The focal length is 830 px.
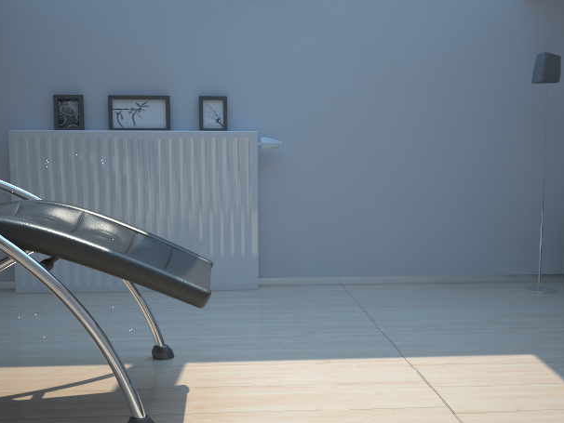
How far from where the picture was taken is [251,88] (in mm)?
4229

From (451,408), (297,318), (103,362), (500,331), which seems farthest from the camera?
(297,318)

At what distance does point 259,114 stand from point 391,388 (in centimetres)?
210

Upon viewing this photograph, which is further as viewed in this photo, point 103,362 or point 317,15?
point 317,15

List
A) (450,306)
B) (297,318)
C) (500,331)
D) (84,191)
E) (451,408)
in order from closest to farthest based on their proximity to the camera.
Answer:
(451,408) → (500,331) → (297,318) → (450,306) → (84,191)

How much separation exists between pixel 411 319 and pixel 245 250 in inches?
41.5

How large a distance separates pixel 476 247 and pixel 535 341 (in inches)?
54.0

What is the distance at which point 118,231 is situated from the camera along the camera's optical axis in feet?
8.51

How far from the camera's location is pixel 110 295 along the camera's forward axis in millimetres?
4050

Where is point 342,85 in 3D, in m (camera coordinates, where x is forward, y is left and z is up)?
(4.26, -0.31, 0.64)

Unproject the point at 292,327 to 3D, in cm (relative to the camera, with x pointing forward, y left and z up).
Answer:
(330, -4, -47)

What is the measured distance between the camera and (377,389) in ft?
8.03

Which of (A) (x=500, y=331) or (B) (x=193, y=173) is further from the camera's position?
(B) (x=193, y=173)

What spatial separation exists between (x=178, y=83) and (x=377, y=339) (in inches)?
71.4

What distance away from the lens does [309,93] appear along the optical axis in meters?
4.25

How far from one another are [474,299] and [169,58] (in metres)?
1.91

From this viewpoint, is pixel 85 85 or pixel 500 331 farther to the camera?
pixel 85 85

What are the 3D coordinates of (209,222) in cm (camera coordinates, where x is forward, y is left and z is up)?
(414, 36, -6)

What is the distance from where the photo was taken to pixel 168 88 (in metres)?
4.20

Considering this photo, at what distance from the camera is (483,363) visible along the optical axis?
273 cm

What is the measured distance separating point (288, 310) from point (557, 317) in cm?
117

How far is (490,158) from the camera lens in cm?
435

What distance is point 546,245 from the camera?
4.41 m
